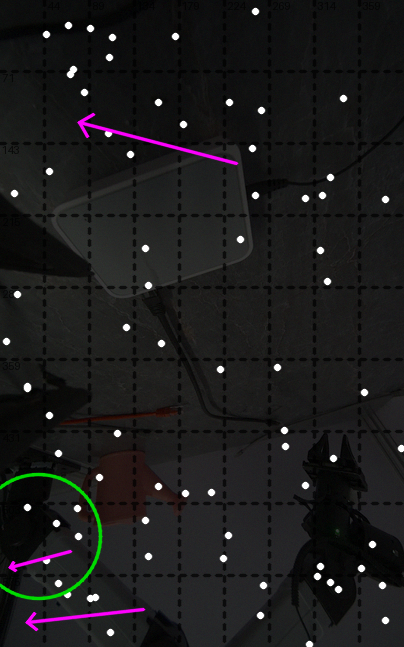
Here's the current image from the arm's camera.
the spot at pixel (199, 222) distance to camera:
5.6 inches.
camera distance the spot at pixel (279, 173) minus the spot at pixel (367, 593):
-13.7 inches.
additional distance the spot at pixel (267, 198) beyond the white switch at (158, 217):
0.9 inches.
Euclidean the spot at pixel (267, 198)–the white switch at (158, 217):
2.9 inches.
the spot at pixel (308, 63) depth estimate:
4.5 inches.
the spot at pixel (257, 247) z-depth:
7.3 inches.
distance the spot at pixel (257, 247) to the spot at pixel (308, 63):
3.9 inches.
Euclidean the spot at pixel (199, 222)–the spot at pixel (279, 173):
2.4 inches.
